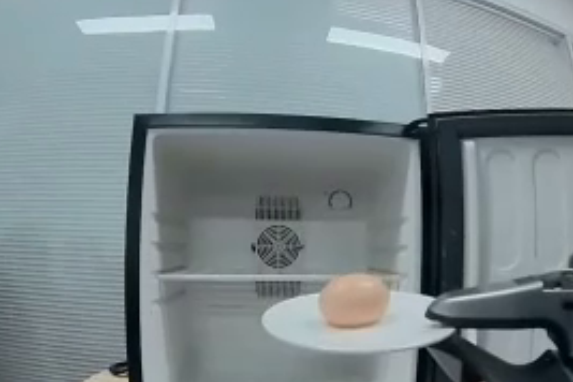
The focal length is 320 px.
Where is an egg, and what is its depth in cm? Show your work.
Location: (353, 301)
Edge pixels: (320, 301), (387, 301)
Size in the image = 387 - 320 = 67 px
Actual size ≈ 4.9 cm
Distance from the camera = focal length * actual size / size in the image = 320 * 4.9 / 67 = 23.4 cm
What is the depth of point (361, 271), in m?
0.62
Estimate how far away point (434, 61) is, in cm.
131.8
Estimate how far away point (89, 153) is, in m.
1.11
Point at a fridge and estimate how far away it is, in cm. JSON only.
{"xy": [247, 209], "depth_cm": 61.6}
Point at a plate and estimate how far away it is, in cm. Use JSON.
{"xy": [295, 320], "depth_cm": 24.3}
